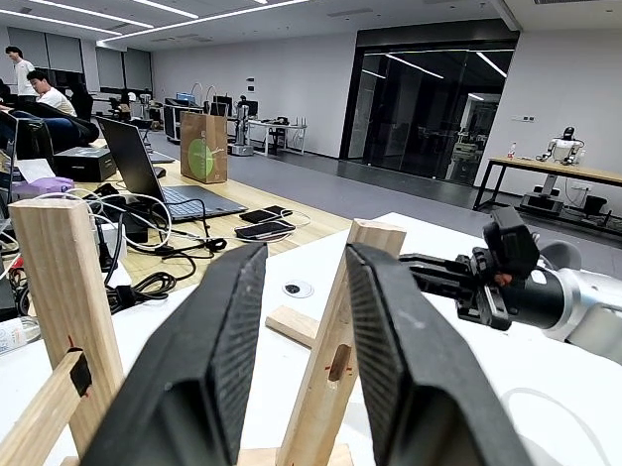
Query: How much distance separates the camera from the tilted leg at (335,364)? Round it.
Result: 23 centimeters
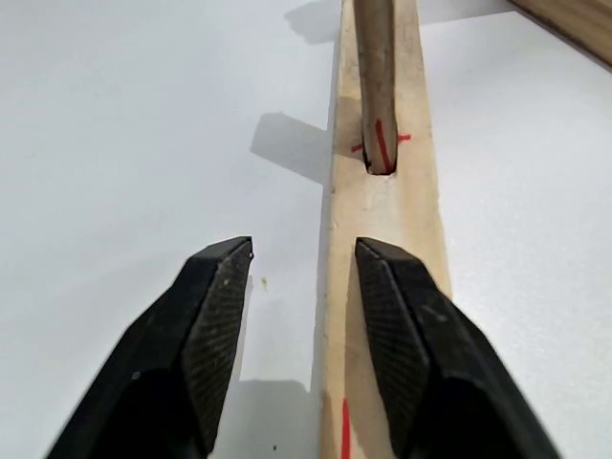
Query: How much distance separates the camera from the surface at (367,13)? Round it.
Result: 7 centimeters
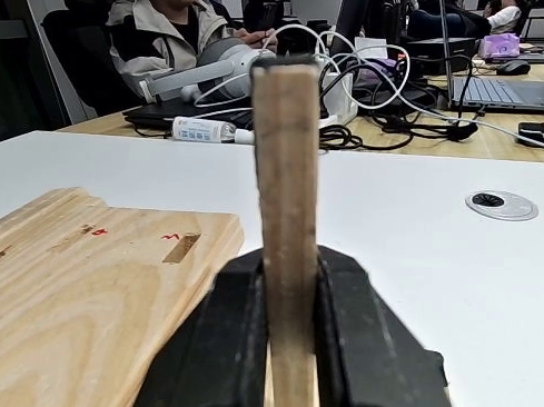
Query: How much distance separates the camera from the wooden strip at (285,148)? Round it.
Result: 7 centimeters
